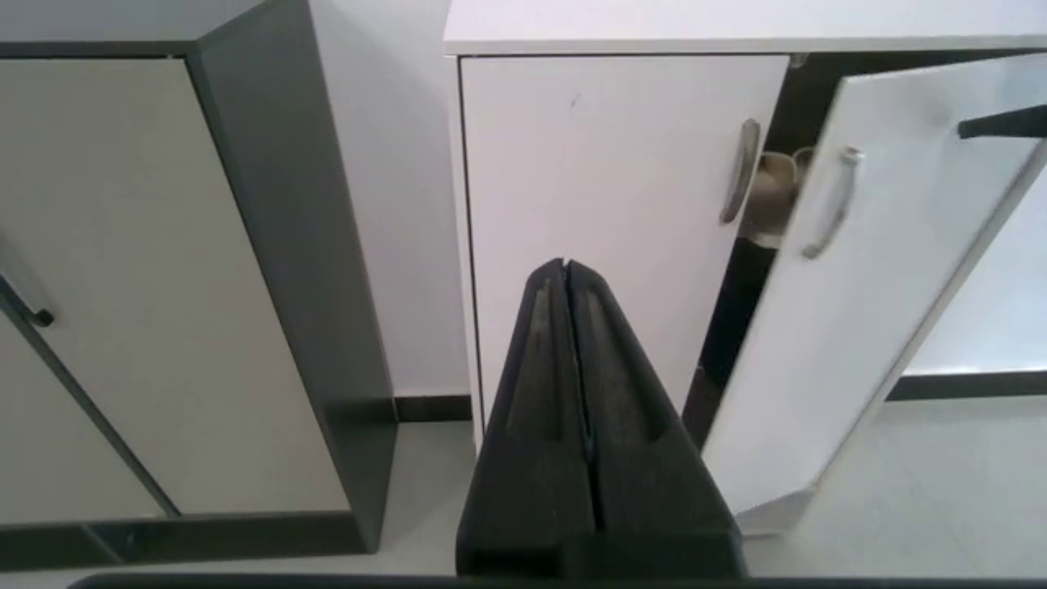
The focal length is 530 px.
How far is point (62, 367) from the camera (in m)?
0.54
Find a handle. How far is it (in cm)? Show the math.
Position in the image: (750, 128)
Edge pixels: (730, 221), (755, 120)
Size in pixels = √((755 − 730)² + (221 − 120)²) = 104 px
True size ≈ 8.7 cm
Depth = focal length × true size ÷ size in pixels = 530 × 8.7 ÷ 104 = 44.3 cm
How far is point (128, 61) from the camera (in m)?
0.37
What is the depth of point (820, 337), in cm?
53.7
